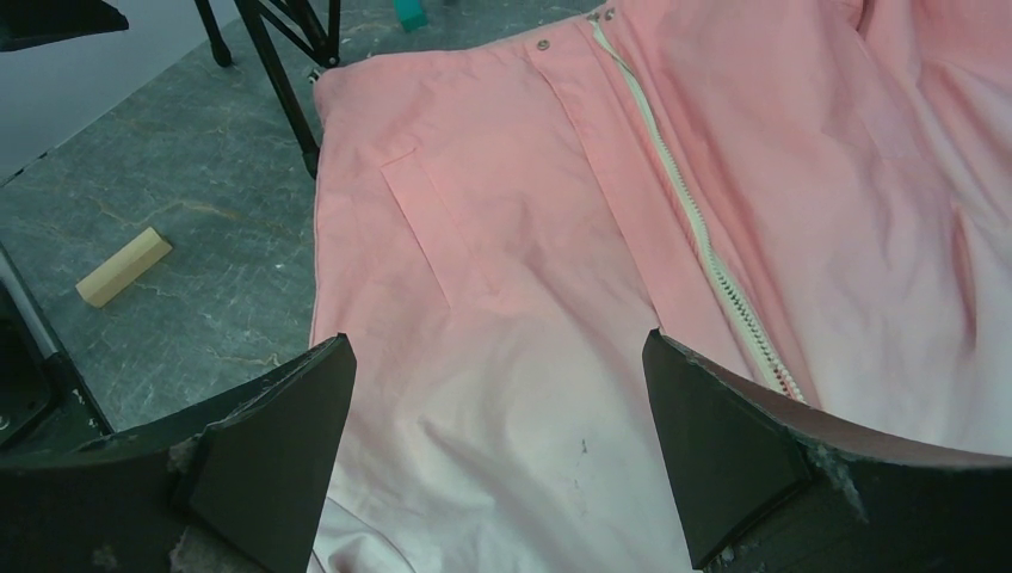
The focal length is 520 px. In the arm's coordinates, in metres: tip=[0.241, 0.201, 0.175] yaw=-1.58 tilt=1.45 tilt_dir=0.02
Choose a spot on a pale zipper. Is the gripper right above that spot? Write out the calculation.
Pale zipper: at (739, 313)
Spot straight below the gripper: (553, 464)
Gap right in the image ≈ 0.108 m
Gap up in the image ≈ 0.075 m
Image right, in the arm's axes = (cos(yaw), sin(yaw)) = (cos(-1.58), sin(-1.58)) = (-0.009, -1.000)
Image up, in the arm's axes = (-sin(yaw), cos(yaw)) = (1.000, -0.009)
Move = gap right × image right + gap up × image up = 0.108 × (-0.009, -1.000) + 0.075 × (1.000, -0.009) = (0.074, -0.109) m
Target = tip + move = (0.241, 0.201) + (0.074, -0.109) = (0.315, 0.092) m
Distance to move = √(0.074² + (-0.109)²) = 0.132 m
Lined up (within 0.02 m)? 0.132 ≥ 0.02, so no
